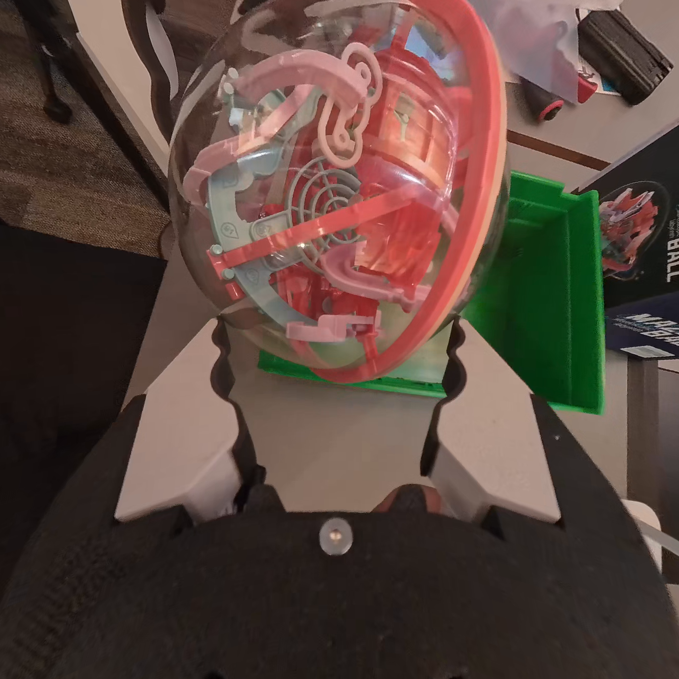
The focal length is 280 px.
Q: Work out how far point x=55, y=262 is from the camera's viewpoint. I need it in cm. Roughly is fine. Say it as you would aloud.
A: thirty-one centimetres
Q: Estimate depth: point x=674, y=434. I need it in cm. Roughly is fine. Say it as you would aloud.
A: thirty-seven centimetres
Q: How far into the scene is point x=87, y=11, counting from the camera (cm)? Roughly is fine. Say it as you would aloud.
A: ten centimetres
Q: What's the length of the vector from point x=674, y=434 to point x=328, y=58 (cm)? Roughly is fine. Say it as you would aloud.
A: fifty-six centimetres
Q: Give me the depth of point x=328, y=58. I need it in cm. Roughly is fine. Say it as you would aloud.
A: nine centimetres
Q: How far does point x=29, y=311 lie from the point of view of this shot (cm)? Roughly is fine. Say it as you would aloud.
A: twenty-eight centimetres
